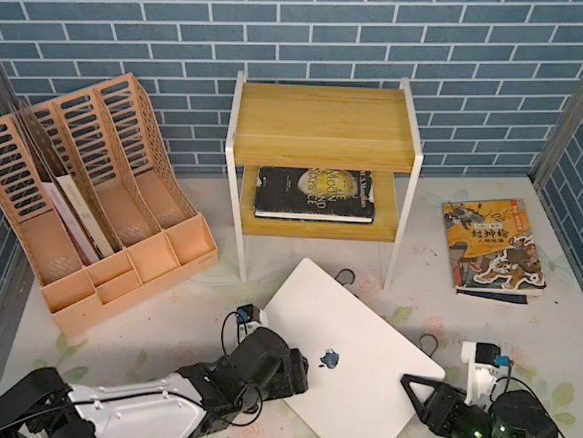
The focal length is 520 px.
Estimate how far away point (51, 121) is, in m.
1.00
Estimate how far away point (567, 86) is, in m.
1.08
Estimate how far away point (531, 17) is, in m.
0.97
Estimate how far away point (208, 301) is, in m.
1.01
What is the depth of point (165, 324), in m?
1.00
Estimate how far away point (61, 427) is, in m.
0.48
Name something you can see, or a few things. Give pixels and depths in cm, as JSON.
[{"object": "white papers in organizer", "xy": [90, 240], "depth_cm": 93.0}, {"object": "black book on shelf", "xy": [281, 193], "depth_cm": 96.1}, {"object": "dark blue book underneath", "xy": [497, 296], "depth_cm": 102.4}, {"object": "wooden shelf white frame", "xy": [373, 129], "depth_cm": 84.2}, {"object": "yellow illustrated book", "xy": [492, 245], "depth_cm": 108.5}]
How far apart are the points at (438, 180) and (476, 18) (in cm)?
39.6
